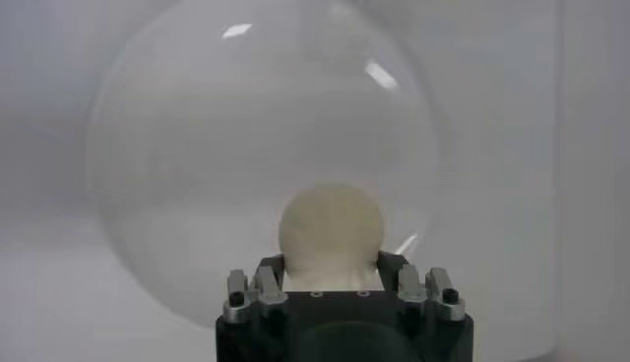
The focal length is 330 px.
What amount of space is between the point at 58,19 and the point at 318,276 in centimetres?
29.8

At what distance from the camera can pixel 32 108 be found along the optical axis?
10.44 inches

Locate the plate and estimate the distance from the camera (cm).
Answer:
[198,148], 29.4 cm

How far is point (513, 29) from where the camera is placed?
1.239ft

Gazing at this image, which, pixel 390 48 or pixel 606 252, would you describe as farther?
pixel 606 252

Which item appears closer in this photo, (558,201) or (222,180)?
(222,180)

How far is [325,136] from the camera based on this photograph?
0.323m

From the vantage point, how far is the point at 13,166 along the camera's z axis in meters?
0.264

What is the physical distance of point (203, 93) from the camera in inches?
11.41

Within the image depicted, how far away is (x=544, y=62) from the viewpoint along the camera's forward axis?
0.391 meters

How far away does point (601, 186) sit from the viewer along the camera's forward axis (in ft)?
1.339

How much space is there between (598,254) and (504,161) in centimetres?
18.1

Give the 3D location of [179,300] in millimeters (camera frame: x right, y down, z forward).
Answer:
(-125, 103, 293)

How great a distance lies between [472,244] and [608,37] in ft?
1.043

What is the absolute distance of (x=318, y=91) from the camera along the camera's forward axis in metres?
0.316

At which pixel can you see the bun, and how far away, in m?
[332,231], 0.231 m

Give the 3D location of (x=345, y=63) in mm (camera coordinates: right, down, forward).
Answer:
(27, -120, 314)

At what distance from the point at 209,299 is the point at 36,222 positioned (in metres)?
0.157
